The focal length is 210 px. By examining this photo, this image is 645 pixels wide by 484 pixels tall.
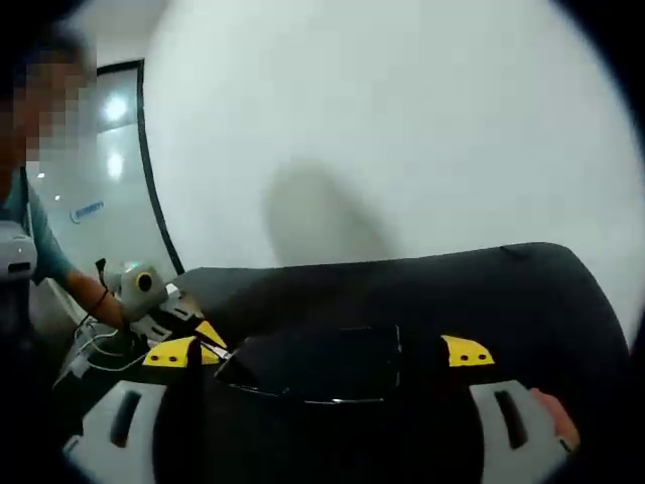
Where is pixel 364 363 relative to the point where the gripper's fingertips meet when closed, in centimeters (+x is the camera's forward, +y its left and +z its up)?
(-2.9, -1.1, -1.0)

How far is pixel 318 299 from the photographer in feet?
0.84

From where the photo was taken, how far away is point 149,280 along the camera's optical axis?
0.20 meters

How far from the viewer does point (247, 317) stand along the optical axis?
0.27m

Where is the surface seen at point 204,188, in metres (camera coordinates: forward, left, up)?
(0.557, 0.354, 0.160)

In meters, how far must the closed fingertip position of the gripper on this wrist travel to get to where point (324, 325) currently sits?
0.08

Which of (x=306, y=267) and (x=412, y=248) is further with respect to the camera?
(x=306, y=267)

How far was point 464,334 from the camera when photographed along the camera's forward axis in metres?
0.12

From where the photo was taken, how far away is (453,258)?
22.7 centimetres

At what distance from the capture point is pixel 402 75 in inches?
7.65

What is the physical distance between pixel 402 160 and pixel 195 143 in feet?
1.93

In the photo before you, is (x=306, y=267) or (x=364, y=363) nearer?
(x=364, y=363)

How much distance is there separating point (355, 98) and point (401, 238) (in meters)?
0.21

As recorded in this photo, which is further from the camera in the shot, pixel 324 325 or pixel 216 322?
pixel 216 322

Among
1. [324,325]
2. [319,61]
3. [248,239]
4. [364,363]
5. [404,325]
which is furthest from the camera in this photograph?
[248,239]

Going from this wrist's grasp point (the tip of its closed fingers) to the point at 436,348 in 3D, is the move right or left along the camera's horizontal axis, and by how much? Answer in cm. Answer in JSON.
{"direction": "right", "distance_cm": 4.0}

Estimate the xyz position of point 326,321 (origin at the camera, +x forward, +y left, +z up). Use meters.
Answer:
(0.207, -0.004, -0.082)

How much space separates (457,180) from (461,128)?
66 mm

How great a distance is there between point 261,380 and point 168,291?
0.50 metres

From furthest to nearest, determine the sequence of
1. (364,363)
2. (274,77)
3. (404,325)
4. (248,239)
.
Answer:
(248,239), (274,77), (404,325), (364,363)

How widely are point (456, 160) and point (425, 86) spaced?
101 millimetres

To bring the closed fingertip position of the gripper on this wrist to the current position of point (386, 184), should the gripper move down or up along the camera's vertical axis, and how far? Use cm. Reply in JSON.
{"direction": "up", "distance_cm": 13.3}

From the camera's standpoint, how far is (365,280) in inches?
10.50

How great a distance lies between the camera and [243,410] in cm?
8.5

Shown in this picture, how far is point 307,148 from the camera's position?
1.048 ft

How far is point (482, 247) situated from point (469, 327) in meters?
0.15

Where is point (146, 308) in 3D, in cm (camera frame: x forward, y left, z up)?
(20.1, 23.4, -8.9)
